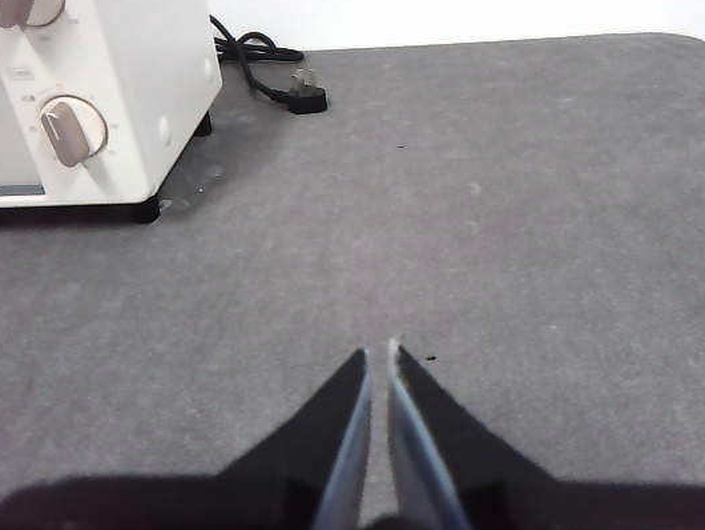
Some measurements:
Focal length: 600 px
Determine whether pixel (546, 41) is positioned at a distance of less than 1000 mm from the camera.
Yes.
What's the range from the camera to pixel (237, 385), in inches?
About 11.3 in.
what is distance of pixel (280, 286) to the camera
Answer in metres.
About 0.347 m.
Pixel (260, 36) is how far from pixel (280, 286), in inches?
About 18.1 in.
